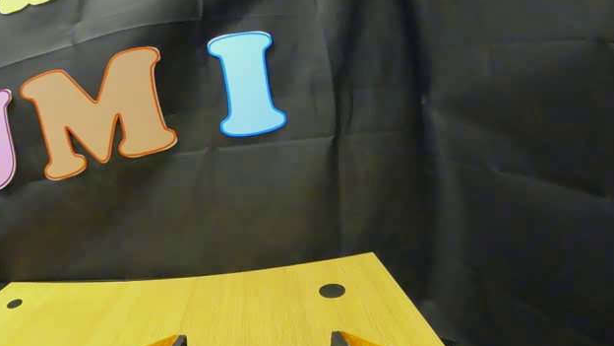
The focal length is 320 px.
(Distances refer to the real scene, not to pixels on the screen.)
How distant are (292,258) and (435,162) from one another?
50.4cm

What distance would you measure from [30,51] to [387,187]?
1085 mm

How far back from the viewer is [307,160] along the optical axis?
2.703 ft

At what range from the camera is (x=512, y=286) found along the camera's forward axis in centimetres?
66.6

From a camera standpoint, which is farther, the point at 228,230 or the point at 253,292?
the point at 228,230

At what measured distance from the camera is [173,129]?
28.97 inches

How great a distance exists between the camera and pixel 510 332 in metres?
0.656

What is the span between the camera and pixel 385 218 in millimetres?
916

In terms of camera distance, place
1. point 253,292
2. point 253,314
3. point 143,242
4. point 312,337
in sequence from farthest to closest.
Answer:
1. point 143,242
2. point 253,292
3. point 253,314
4. point 312,337

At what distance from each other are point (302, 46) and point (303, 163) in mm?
339

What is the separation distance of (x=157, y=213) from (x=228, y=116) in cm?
33.2

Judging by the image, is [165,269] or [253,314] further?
[165,269]

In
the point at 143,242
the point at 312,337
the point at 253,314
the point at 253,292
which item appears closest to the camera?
the point at 312,337

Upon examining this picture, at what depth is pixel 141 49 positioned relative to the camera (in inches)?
26.56

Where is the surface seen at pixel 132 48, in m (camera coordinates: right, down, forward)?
(-0.403, -0.370, 0.668)

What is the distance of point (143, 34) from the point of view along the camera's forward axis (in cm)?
66.8

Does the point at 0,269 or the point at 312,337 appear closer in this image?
the point at 312,337

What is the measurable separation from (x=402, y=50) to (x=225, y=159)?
0.591 m

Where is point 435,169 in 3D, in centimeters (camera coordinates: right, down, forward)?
(36.4, -2.5, 87.2)

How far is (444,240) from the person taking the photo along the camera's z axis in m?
0.877

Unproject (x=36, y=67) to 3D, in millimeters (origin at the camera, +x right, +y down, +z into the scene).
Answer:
(-675, -365, 595)

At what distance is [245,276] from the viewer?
0.738 m

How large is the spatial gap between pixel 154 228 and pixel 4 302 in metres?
0.564
